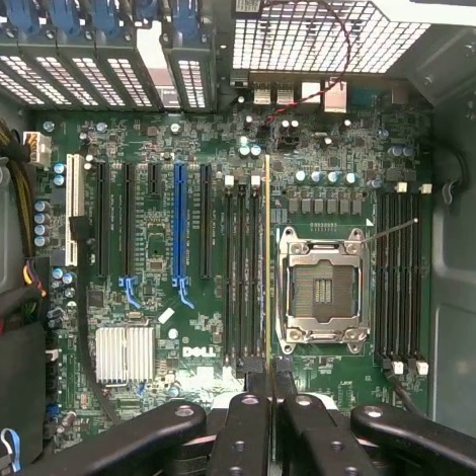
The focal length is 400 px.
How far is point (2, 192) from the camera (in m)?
0.283
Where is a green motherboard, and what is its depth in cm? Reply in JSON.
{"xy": [191, 200], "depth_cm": 32.1}
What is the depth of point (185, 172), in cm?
31.3
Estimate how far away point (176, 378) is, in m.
0.321
